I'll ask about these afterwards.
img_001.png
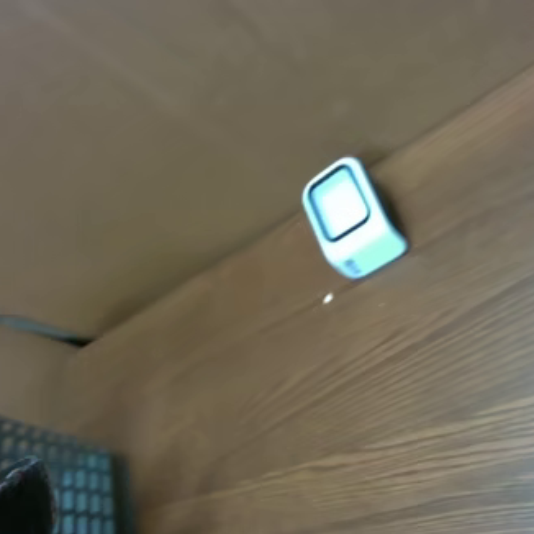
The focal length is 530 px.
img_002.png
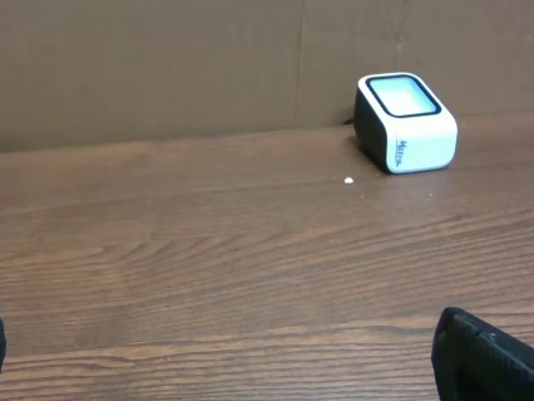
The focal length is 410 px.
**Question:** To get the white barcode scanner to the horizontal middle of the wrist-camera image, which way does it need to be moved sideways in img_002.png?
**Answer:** left

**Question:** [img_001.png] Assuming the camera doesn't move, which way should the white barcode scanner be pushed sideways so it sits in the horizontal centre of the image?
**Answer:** left

